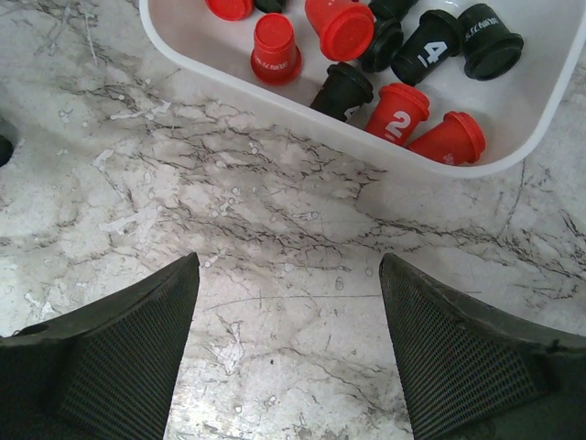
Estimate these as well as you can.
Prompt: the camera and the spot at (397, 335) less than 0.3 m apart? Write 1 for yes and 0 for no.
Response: 1

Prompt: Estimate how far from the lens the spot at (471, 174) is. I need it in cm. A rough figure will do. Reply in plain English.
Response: Along the camera's viewing axis, the spot at (471, 174) is 18 cm out.

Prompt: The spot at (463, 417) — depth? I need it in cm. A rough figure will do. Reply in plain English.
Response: In this image, the depth of the spot at (463, 417) is roughly 8 cm.

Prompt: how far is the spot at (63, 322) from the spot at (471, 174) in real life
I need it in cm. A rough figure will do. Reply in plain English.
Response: Measured point to point, the spot at (471, 174) and the spot at (63, 322) are 18 cm apart.

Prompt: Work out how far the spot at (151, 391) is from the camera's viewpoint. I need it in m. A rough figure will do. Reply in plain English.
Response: The depth of the spot at (151, 391) is 0.10 m.

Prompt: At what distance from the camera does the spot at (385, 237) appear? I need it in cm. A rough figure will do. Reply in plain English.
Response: The spot at (385, 237) sits 25 cm from the camera.

